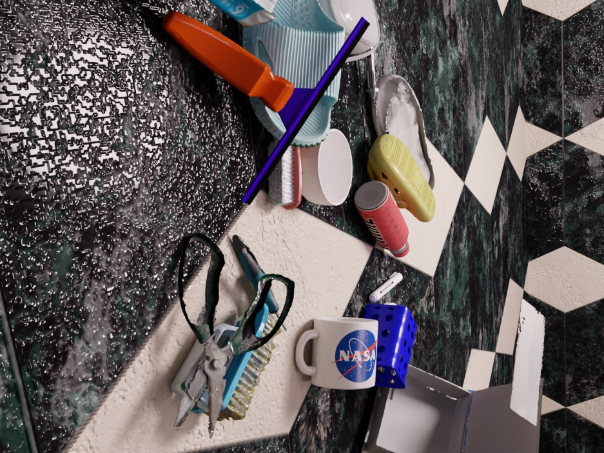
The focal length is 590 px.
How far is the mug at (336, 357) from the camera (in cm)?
83.3
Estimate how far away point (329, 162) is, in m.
0.779
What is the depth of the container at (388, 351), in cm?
99.4
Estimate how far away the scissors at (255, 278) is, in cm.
69.9
